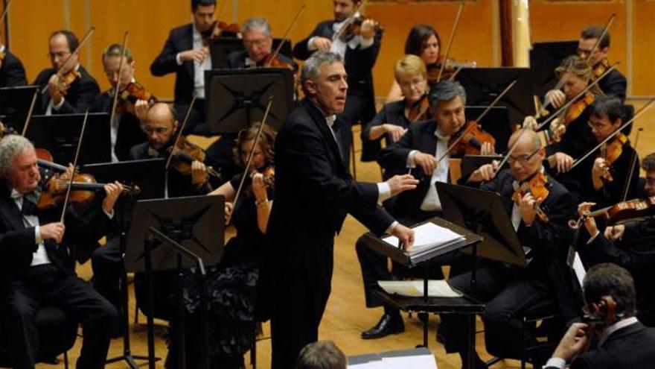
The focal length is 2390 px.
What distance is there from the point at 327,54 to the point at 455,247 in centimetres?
89

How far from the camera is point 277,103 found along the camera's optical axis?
538 inches

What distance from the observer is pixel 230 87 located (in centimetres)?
1343

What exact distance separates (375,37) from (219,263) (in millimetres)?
5871

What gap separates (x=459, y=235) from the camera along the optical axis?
8.95 metres

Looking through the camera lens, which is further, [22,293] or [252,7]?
[252,7]

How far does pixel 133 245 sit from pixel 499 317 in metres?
1.70

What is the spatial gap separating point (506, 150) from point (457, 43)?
11343 mm

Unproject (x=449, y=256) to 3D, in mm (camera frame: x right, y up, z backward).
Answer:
(603, -358, -11828)

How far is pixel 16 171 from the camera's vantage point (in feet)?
33.9

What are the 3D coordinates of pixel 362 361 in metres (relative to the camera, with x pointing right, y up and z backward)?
(0.11, -0.57, -7.70)

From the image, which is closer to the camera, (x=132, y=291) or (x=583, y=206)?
(x=583, y=206)

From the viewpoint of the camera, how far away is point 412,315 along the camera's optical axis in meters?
12.8

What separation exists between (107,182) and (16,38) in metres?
11.9

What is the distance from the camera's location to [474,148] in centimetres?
1225

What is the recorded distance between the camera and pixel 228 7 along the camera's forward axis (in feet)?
74.8

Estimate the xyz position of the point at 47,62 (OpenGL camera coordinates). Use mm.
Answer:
(-2661, 1159, -22672)

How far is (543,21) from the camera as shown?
22.8 metres

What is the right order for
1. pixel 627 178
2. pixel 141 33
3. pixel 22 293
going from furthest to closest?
pixel 141 33 → pixel 627 178 → pixel 22 293

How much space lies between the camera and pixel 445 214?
1048 centimetres

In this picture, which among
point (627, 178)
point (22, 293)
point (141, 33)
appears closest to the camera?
point (22, 293)

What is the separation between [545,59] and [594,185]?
9.30 feet

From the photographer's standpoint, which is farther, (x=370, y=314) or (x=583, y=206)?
(x=370, y=314)
